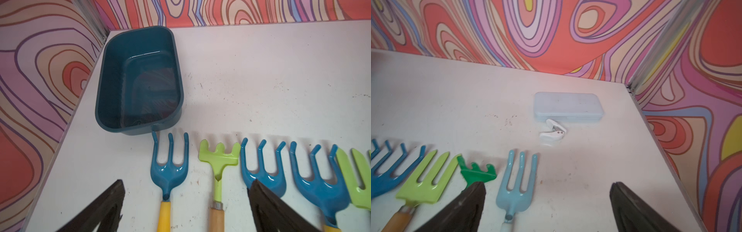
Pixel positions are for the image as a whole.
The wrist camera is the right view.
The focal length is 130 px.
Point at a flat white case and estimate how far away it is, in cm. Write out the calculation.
Position in the image: (568, 106)
Edges: (533, 106), (602, 107)
Apparent size = sqrt((602 - 533)^2 + (107 - 106)^2) = 69 px
True size: about 20.5 cm
Depth = focal length * true size / apparent size = 130 * 20.5 / 69 = 38.6 cm
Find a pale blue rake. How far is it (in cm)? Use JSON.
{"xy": [516, 186], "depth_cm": 25.1}
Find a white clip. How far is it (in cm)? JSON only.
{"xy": [551, 133], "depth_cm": 31.9}
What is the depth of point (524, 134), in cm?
33.2
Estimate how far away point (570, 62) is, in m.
0.526
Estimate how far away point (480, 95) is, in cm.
39.7
